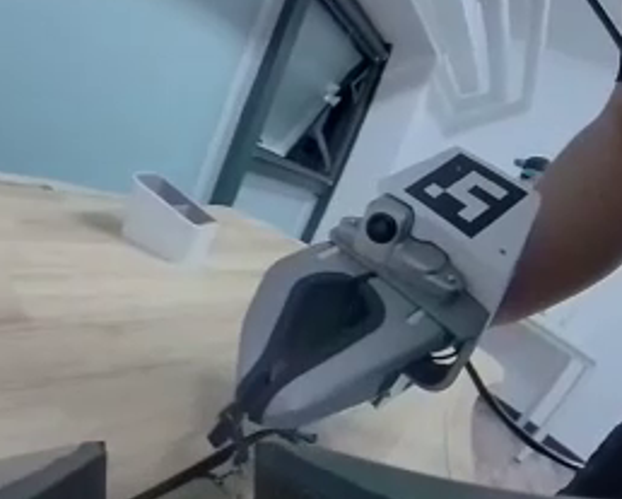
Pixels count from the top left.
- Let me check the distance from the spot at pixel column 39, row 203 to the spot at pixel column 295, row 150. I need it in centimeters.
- 193.0 centimetres
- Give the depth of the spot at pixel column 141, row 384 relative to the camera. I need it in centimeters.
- 22.0 centimetres
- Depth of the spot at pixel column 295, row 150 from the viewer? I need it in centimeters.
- 226.7 centimetres
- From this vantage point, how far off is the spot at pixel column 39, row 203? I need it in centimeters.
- 43.9 centimetres
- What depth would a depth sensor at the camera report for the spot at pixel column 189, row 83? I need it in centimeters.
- 117.7 centimetres
